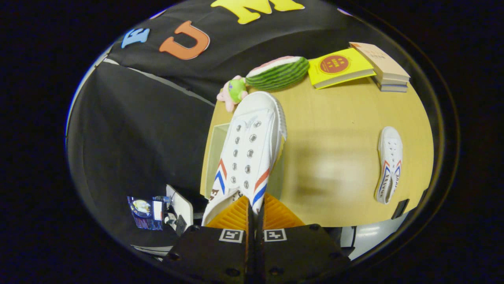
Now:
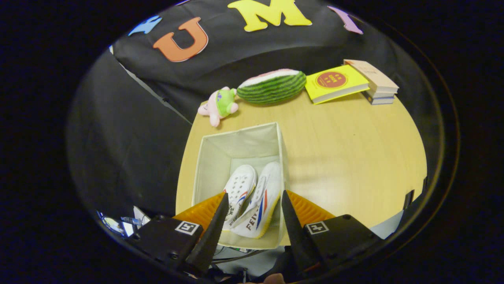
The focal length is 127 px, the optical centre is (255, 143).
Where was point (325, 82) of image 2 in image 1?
[327, 67]
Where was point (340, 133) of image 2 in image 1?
[337, 121]
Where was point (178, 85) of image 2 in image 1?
[196, 77]
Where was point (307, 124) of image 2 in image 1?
[307, 110]
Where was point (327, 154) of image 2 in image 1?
[319, 140]
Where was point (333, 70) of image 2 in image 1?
[337, 53]
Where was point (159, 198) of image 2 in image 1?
[189, 174]
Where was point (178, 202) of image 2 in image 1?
[203, 175]
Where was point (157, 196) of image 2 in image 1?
[188, 172]
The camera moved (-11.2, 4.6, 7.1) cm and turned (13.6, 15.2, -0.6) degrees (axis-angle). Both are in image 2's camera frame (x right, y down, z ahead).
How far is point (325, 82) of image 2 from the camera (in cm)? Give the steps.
Match in image 1: (327, 67)
Lens distortion: too large to triangulate
Depth ~ 40.0 cm
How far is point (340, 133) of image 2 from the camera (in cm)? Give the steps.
Match in image 1: (337, 121)
Lens distortion: too large to triangulate
Depth ~ 34.9 cm
